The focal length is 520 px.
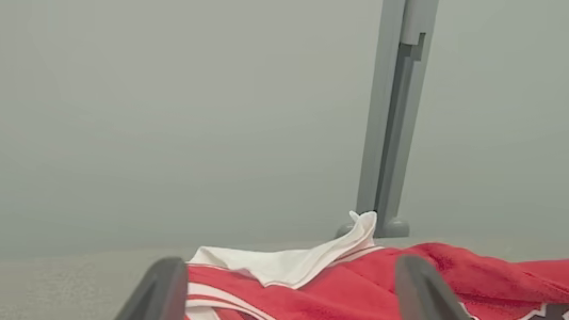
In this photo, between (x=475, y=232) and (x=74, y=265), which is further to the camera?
(x=475, y=232)

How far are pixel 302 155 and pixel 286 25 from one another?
0.529ft

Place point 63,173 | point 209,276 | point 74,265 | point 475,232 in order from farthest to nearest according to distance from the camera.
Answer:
point 475,232, point 63,173, point 74,265, point 209,276

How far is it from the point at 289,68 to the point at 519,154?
0.37 metres

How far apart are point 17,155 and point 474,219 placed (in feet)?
2.08

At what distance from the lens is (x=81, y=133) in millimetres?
621

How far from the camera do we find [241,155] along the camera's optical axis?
2.214 feet

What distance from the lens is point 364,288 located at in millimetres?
319

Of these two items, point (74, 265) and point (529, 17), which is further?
point (529, 17)

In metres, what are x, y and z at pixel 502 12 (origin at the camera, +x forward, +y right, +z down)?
(0.692, 0.279, -0.188)

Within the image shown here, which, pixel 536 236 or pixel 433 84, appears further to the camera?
pixel 536 236

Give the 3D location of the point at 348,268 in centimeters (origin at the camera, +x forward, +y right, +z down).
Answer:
(35.1, 4.4, 7.3)

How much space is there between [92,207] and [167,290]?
0.60 m

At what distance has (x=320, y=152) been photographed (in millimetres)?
699

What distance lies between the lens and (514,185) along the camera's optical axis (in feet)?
2.58

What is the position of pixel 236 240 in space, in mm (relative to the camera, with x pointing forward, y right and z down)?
(711, -65, 110)

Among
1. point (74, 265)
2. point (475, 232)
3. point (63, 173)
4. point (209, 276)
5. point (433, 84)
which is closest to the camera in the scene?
point (209, 276)

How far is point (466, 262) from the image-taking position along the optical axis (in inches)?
13.31

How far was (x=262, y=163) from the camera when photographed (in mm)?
686

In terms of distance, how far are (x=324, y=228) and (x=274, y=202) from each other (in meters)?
0.09

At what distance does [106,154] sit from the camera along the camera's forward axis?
63.5 cm

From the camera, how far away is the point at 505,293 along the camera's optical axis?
326 mm

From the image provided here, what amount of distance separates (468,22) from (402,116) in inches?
5.55
